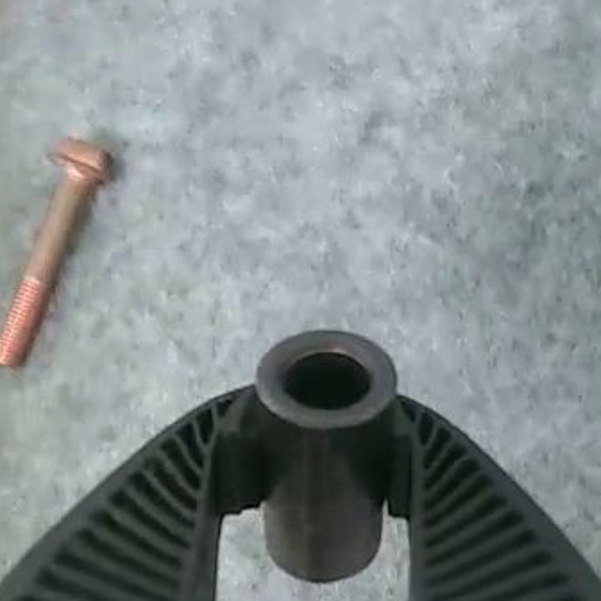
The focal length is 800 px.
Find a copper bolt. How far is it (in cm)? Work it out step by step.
Location: (86, 163)
Edges: (21, 365), (89, 143)
Span in pixels = √((89 - 21)² + (365 - 143)²) = 232 px
Real span ≈ 7.3 cm
Distance = focal length · real span / span in pixels = 800 · 7.3 / 232 = 25.2 cm
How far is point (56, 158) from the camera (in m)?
0.254
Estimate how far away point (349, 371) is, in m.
0.120
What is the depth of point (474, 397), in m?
0.218
